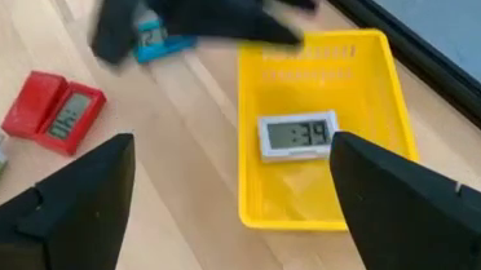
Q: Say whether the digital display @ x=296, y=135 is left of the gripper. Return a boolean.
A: False
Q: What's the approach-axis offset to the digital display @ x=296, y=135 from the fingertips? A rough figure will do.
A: 192 millimetres.
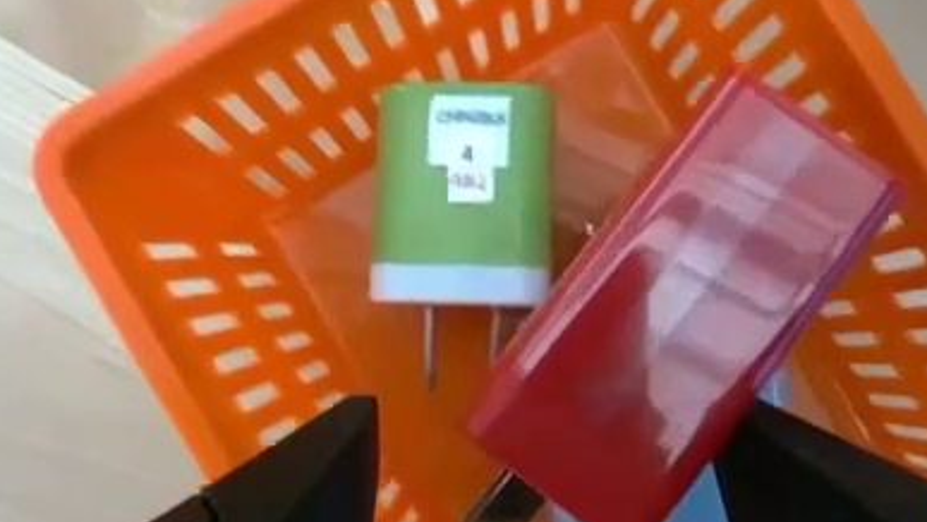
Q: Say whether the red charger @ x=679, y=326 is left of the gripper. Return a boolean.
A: False
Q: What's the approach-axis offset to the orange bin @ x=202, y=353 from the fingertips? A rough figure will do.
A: 11 millimetres.
